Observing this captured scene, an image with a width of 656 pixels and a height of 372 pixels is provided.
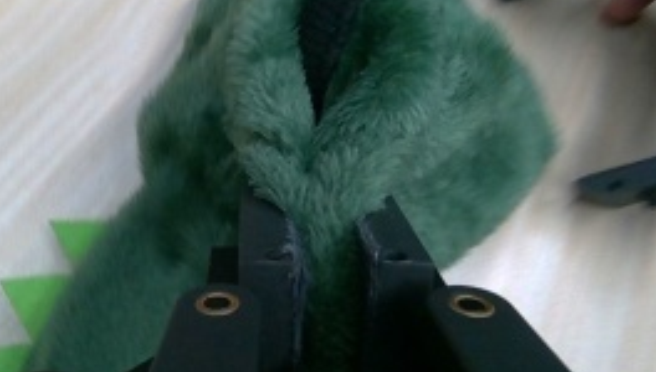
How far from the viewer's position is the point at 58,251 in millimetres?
146

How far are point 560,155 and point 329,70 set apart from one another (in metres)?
0.147

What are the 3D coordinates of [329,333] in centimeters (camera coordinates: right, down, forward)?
(0.0, 2.4, 8.8)

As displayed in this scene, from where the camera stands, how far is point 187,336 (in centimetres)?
6.4

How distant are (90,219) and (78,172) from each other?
0.052ft

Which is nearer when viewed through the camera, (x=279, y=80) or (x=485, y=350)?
(x=485, y=350)

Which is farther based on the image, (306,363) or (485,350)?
(306,363)

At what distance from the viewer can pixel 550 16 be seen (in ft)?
0.823

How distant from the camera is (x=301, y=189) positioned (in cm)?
9.2

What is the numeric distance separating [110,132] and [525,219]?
147mm

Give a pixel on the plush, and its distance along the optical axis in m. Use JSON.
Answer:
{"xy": [359, 125], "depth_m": 0.094}

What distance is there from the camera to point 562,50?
245 mm

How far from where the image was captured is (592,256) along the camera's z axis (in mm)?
205

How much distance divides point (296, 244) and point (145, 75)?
0.381 feet

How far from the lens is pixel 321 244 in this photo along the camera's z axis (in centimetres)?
9.0

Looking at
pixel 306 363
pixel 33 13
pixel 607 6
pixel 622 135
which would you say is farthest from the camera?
pixel 607 6

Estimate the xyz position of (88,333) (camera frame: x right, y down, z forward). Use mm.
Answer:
(-56, 34, 119)

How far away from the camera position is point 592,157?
0.225m
